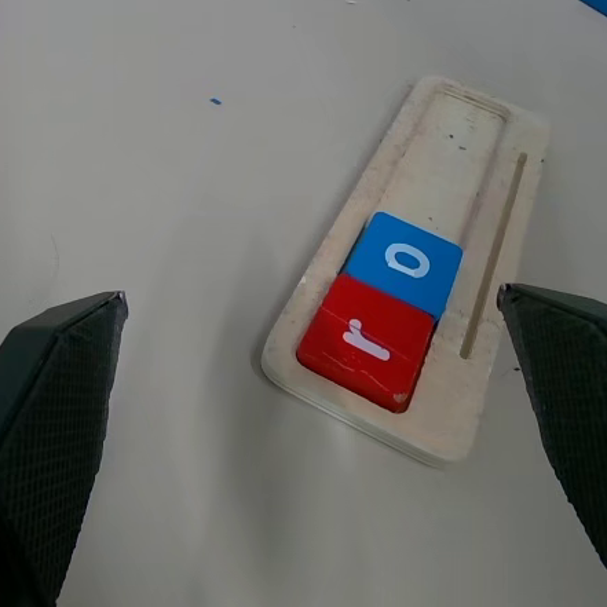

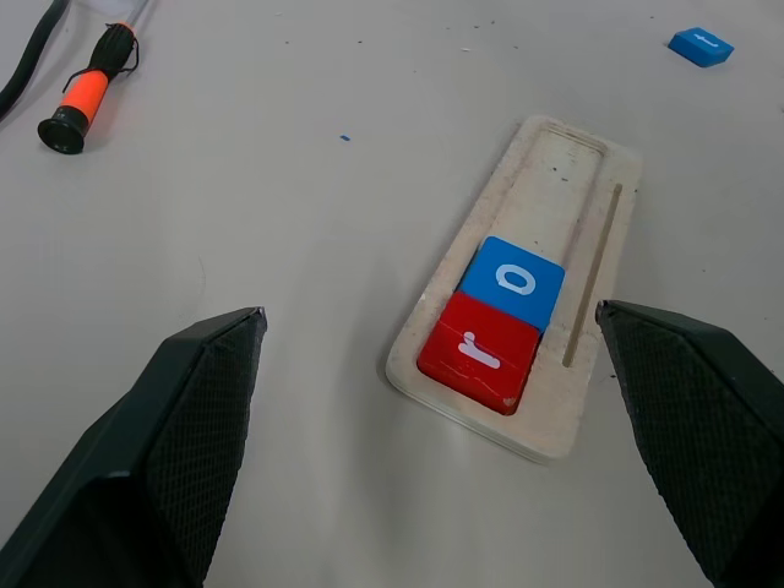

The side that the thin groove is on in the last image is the right.
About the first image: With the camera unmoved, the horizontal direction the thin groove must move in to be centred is left.
